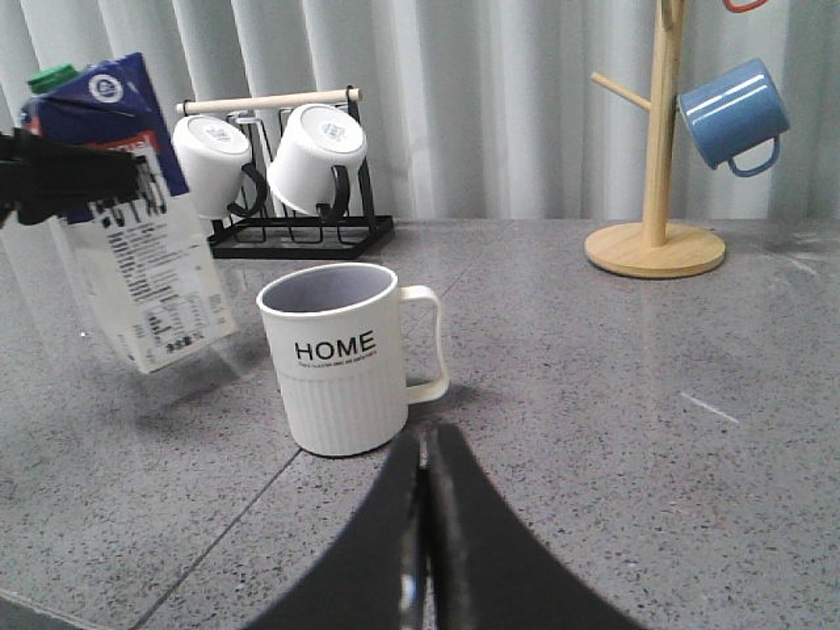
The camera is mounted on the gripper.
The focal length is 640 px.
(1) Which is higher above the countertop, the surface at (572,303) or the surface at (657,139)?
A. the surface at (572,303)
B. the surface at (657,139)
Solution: B
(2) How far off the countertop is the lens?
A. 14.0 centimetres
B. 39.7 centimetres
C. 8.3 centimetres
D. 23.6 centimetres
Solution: D
